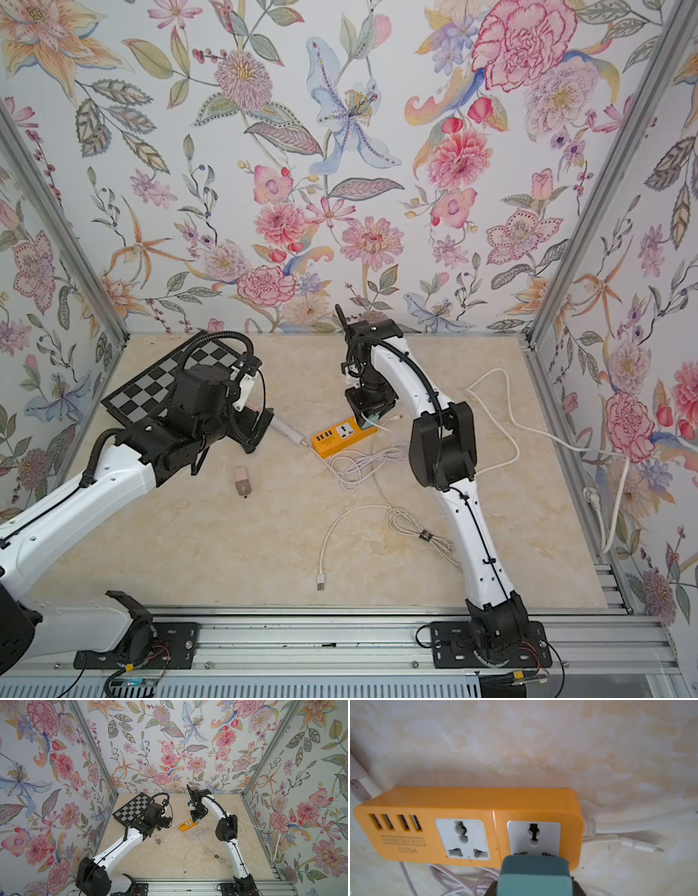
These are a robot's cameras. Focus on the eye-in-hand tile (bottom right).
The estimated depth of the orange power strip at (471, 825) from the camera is 10 centimeters.
